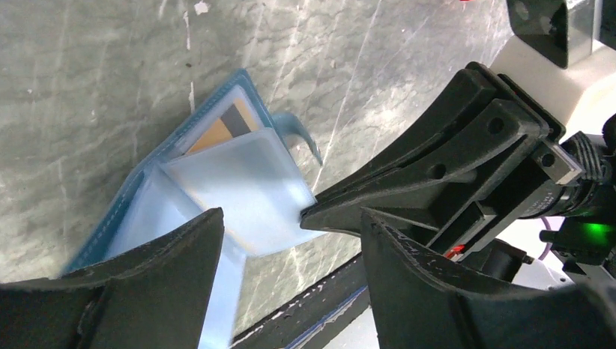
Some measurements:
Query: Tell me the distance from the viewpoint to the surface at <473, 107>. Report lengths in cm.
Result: 16.1 cm
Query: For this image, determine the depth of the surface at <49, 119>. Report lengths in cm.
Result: 13.5 cm
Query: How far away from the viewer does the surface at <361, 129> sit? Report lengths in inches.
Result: 12.1 in
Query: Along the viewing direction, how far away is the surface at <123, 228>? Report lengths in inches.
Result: 6.3 in
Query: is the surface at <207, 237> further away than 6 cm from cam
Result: yes
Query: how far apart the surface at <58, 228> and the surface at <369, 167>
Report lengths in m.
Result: 0.160 m
